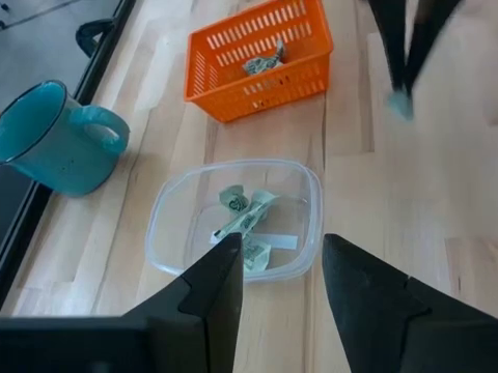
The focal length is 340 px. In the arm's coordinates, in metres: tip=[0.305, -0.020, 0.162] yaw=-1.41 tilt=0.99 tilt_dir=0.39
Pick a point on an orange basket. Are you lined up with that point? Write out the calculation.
Orange basket: at (232, 94)
Spot straight below the gripper: (341, 340)
Error right in the picture ≈ -0.068 m
Error up in the picture ≈ 0.220 m
Picture right, in the arm's axes = (cos(yaw), sin(yaw)) = (cos(-1.41), sin(-1.41)) = (0.160, -0.987)
Picture up, in the arm's axes = (-sin(yaw), cos(yaw)) = (0.987, 0.160)
Move = error right · picture right + error up · picture up = -0.068 · (0.160, -0.987) + 0.220 · (0.987, 0.160) = (0.206, 0.102) m
New position = tip + move = (0.305, -0.020) + (0.206, 0.102) = (0.511, 0.082) m
Length of the move = √(0.206² + 0.102²) = 0.230 m
Lined up (within 0.02 m)? 0.230 ≥ 0.02, so no
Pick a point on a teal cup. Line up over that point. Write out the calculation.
Teal cup: at (59, 139)
Spot straight below the gripper: (341, 340)
Error right in the picture ≈ -0.249 m
Error up in the picture ≈ 0.192 m
Picture right, in the arm's axes = (cos(yaw), sin(yaw)) = (cos(-1.41), sin(-1.41)) = (0.160, -0.987)
Picture up, in the arm's axes = (-sin(yaw), cos(yaw)) = (0.987, 0.160)
Move = error right · picture right + error up · picture up = -0.249 · (0.160, -0.987) + 0.192 · (0.987, 0.160) = (0.150, 0.276) m
New position = tip + move = (0.305, -0.020) + (0.150, 0.276) = (0.455, 0.256) m
Length of the move = √(0.150² + 0.276²) = 0.314 m
Already lined up (within 0.02 m)? 0.314 ≥ 0.02, so no
